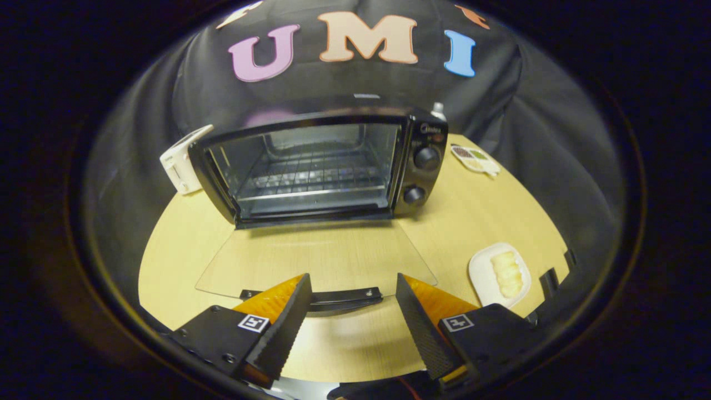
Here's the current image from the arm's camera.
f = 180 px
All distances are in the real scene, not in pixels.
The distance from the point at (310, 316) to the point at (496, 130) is 117cm.
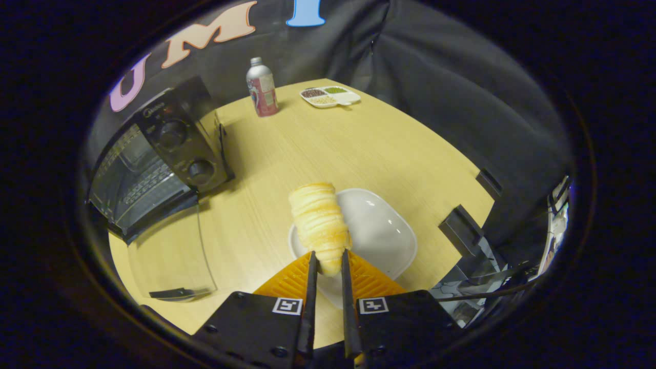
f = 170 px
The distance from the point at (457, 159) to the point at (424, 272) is 27cm.
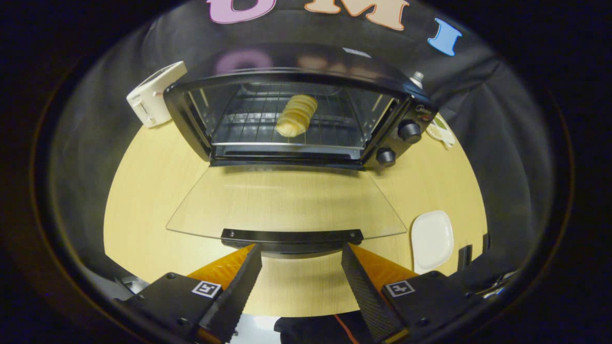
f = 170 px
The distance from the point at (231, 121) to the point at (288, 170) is 16cm.
